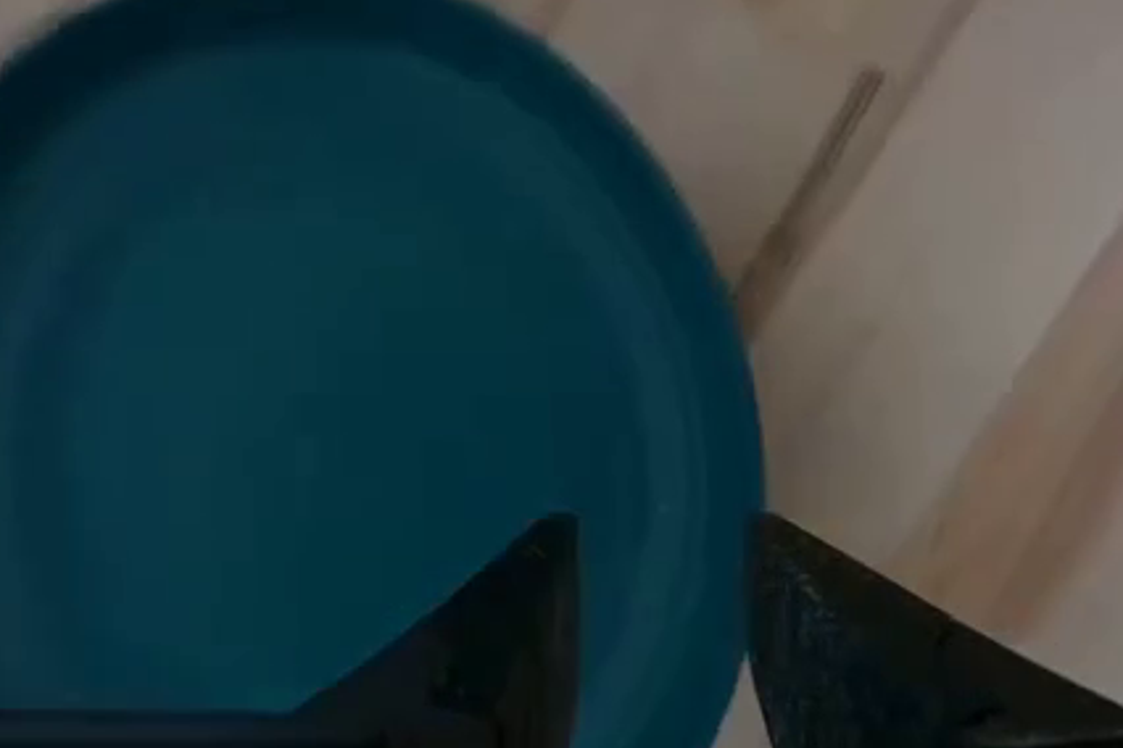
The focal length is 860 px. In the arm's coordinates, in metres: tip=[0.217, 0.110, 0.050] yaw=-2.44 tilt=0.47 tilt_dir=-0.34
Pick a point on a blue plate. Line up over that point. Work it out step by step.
Blue plate: at (317, 161)
Where the gripper would land: (728, 524)
Gap right in the image ≈ -0.077 m
Gap up in the image ≈ 0.072 m
Image right, in the arm's axes = (cos(yaw), sin(yaw)) = (cos(-2.44), sin(-2.44)) = (-0.764, -0.645)
Image up, in the arm's axes = (-sin(yaw), cos(yaw)) = (0.645, -0.764)
Move = gap right × image right + gap up × image up = -0.077 × (-0.764, -0.645) + 0.072 × (0.645, -0.764) = (0.105, -0.005) m
New position = tip + move = (0.217, 0.110) + (0.105, -0.005) = (0.322, 0.105) m
Length of the move = √(0.105² + (-0.005)²) = 0.105 m
Lined up before the move (within 0.02 m)? 0.105 ≥ 0.02, so no
